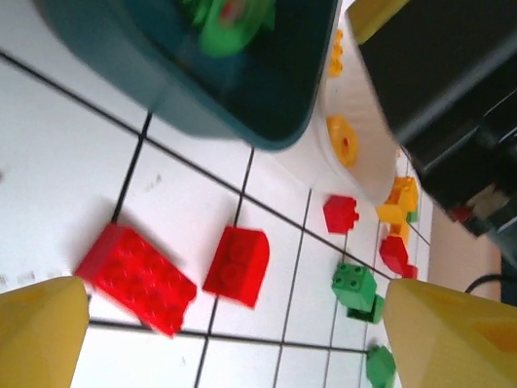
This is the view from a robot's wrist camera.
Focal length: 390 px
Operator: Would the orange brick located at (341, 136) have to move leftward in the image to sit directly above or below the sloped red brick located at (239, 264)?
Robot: yes
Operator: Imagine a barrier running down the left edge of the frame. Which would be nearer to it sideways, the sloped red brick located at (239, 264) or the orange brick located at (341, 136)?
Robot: the sloped red brick
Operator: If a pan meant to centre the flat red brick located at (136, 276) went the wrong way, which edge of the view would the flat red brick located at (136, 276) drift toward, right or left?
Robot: left
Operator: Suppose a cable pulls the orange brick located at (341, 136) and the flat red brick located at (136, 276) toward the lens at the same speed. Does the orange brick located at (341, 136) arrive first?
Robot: no
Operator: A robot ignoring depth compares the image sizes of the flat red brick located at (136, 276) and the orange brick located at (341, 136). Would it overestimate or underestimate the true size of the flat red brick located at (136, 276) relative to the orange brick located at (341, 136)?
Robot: overestimate
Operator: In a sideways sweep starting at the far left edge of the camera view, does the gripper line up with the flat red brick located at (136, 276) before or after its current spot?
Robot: before
